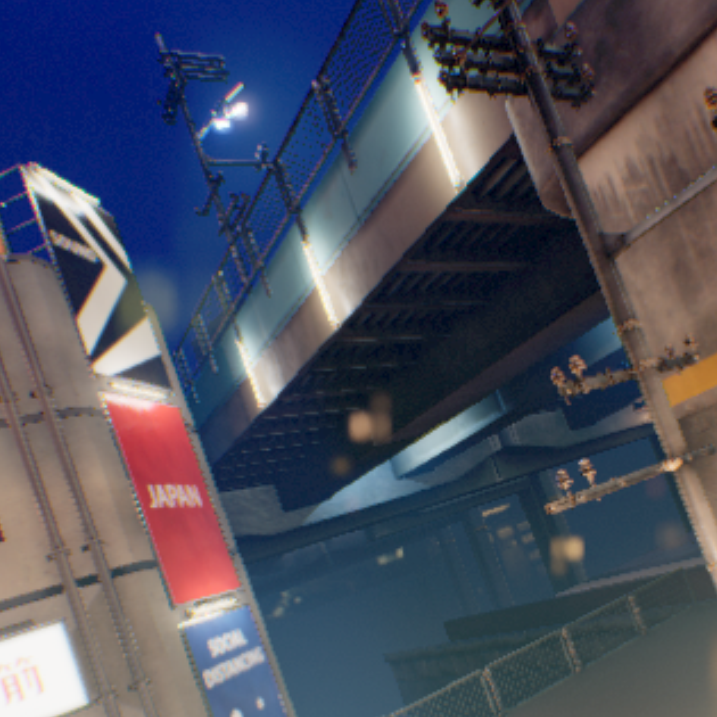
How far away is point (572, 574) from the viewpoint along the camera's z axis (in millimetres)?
53249

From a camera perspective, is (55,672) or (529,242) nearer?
(55,672)

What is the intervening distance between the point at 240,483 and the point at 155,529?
15346mm

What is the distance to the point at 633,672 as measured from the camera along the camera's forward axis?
1406cm

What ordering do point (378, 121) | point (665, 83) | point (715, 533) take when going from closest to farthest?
point (715, 533), point (665, 83), point (378, 121)

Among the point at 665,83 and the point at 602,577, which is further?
the point at 602,577

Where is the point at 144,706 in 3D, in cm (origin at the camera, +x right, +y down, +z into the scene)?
(-357, 592, 1218)

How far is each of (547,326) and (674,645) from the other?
25.8 ft

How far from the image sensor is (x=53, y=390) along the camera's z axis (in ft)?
46.1

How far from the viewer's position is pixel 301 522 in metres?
29.8

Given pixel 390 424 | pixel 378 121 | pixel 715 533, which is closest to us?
pixel 715 533

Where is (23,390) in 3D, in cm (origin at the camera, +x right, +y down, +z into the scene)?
(-568, 74, 1403)

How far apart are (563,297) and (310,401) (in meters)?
9.12

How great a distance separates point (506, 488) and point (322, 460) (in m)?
32.2

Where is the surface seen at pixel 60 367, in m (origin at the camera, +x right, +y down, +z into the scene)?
(-5.21, 0.35, 14.45)

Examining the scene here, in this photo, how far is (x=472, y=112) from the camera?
11.7 meters

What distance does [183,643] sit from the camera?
13.5m

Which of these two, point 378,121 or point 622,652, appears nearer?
point 378,121

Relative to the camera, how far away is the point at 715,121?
5.13m

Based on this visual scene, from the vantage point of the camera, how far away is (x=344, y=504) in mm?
30861

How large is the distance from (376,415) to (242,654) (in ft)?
29.8

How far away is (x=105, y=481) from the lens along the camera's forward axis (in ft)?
45.5

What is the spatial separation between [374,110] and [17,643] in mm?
10641
